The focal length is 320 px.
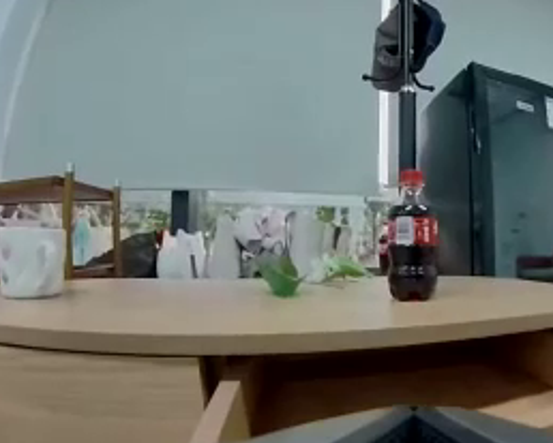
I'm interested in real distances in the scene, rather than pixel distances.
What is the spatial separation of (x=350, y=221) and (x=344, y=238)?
0.29 metres

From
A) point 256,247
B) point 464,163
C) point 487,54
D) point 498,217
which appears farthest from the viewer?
point 487,54

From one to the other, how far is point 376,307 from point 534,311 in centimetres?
17.0

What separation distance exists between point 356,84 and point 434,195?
2.295 ft

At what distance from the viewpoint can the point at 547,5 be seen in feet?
4.58

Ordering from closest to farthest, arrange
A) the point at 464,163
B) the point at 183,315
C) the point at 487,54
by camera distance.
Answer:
the point at 183,315
the point at 464,163
the point at 487,54

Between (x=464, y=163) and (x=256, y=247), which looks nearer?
(x=464, y=163)

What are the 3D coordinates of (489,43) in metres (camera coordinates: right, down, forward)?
(1.035, -1.013, 1.376)

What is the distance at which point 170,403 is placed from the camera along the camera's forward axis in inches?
10.04

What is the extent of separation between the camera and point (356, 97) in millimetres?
1398

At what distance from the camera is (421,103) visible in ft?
4.54

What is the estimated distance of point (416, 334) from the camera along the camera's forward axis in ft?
0.76

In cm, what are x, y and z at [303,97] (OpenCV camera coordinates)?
(9.1, -53.5, 140.9)

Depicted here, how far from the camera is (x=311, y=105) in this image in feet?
4.61

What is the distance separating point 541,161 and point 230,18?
144.2 centimetres

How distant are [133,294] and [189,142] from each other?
1.01 m

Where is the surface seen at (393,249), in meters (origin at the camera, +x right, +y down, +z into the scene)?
(0.135, 0.032, 0.368)

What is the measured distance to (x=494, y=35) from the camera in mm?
1383

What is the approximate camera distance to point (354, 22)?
1.44 meters

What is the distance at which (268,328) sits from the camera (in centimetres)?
26.7

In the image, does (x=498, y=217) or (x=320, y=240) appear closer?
(x=498, y=217)

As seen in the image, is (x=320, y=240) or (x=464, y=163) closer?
(x=464, y=163)

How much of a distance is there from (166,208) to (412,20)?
1.16m
